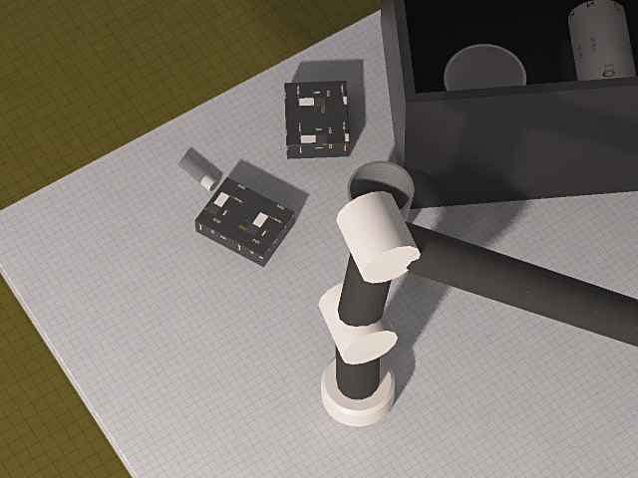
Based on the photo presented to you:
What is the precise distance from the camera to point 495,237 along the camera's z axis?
8.498 ft

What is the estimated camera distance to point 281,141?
265.8 centimetres

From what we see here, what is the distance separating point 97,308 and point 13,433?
2.646ft

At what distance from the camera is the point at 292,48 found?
143.08 inches

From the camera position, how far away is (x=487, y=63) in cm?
262.7

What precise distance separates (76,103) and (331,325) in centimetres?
134.7

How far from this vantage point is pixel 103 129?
3.564 metres

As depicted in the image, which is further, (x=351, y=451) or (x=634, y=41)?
(x=634, y=41)

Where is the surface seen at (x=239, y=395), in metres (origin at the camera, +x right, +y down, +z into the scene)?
(-0.086, 0.170, 2.497)

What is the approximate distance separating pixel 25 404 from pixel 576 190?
3.480 ft

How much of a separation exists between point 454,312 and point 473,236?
9.9cm

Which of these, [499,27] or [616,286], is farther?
[499,27]

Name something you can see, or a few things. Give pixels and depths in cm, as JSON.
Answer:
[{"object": "battery", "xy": [197, 173], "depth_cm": 262.2}]

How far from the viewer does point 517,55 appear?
2.708 metres

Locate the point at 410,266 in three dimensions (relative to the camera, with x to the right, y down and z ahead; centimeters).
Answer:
(8.7, 2.6, 221.4)

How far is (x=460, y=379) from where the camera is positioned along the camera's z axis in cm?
250.3

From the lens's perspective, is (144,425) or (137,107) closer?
(144,425)

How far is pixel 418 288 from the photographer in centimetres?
256.0
